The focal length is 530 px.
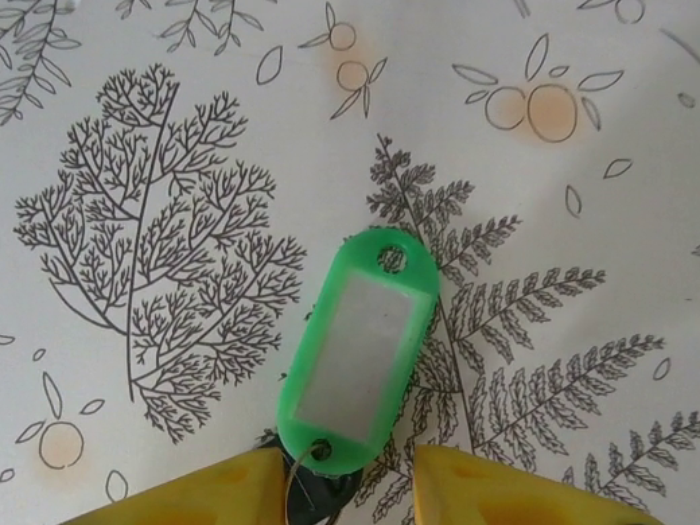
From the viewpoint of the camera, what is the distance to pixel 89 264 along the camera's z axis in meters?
0.105

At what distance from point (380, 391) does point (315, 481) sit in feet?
0.069

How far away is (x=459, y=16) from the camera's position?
0.376 feet

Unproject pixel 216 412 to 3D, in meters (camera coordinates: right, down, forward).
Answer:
(-0.027, 0.030, 0.103)

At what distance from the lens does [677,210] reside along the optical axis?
0.366 feet

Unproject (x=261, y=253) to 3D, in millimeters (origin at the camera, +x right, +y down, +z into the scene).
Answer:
(-18, -2, 107)

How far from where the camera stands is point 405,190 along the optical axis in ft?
0.360

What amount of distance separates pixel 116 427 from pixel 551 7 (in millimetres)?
127

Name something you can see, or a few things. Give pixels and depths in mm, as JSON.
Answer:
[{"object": "table", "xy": [109, 84], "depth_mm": 110}, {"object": "green key", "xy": [356, 354], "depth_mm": 102}]

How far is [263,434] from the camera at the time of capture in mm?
103

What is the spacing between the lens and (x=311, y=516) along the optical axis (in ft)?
0.324

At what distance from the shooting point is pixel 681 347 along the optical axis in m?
0.108

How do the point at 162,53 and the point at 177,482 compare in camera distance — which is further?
the point at 162,53

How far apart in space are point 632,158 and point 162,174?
3.90 inches

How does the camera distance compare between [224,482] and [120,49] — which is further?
[120,49]

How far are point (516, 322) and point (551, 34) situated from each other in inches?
2.49

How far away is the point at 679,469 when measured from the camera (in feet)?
0.346
